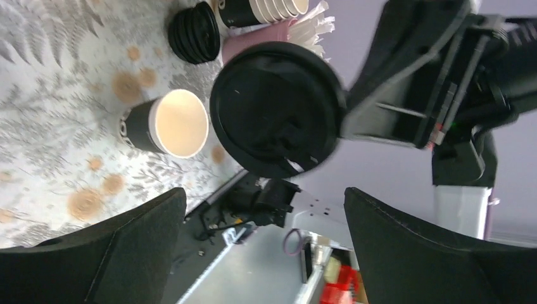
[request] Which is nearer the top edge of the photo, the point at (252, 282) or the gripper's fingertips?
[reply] the gripper's fingertips
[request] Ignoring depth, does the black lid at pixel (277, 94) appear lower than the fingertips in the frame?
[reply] no
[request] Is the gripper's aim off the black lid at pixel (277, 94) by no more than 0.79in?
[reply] no
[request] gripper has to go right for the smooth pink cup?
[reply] yes
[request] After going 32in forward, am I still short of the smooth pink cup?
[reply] no
